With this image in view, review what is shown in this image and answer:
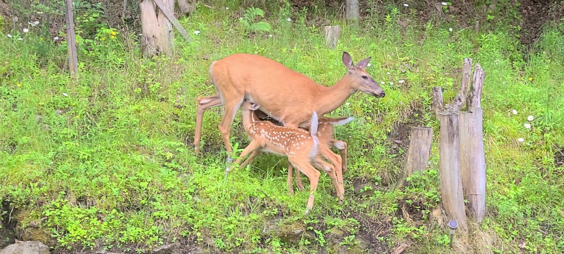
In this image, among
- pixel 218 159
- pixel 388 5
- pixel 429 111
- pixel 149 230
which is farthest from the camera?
pixel 388 5

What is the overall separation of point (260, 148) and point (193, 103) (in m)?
1.46

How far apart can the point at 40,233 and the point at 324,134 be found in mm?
2577

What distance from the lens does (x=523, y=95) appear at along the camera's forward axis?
6824 millimetres

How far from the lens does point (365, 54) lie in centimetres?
745

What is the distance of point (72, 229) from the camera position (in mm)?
4645

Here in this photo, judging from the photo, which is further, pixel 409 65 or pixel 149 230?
pixel 409 65

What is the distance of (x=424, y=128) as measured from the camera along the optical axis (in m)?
5.04

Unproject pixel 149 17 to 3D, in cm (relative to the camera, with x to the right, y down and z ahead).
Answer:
(-167, -138, 719)

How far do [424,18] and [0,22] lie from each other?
615 cm

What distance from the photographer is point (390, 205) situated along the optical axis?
17.0ft

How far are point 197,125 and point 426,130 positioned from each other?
7.48ft

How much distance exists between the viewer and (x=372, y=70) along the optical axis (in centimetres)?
705

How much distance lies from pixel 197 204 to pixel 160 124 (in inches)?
57.0

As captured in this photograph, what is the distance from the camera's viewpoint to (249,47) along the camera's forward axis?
746cm

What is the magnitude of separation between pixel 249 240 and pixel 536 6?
686 centimetres

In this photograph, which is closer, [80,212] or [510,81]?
[80,212]

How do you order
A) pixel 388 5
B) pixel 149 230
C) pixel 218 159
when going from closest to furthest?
pixel 149 230, pixel 218 159, pixel 388 5

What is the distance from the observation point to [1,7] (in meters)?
7.83

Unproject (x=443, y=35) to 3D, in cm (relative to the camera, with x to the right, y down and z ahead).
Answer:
(233, -131, 824)

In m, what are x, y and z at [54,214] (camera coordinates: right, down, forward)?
(-1.89, 0.72, 4.74)

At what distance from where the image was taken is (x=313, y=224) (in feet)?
16.2

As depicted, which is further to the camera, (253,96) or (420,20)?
(420,20)
